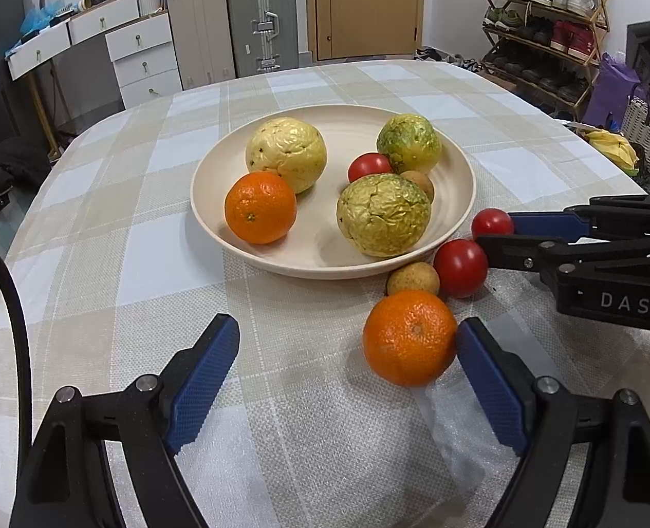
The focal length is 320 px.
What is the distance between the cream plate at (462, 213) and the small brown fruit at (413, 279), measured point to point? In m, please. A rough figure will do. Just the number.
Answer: 0.06
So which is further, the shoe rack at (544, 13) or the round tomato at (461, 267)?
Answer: shoe rack
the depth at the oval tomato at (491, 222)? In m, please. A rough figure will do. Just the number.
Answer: 0.16
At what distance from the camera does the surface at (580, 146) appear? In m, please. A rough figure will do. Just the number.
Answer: 0.28
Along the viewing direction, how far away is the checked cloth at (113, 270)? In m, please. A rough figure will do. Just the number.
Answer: 0.18
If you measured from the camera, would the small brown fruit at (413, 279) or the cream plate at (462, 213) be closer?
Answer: small brown fruit
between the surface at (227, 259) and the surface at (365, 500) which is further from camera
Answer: surface at (227, 259)
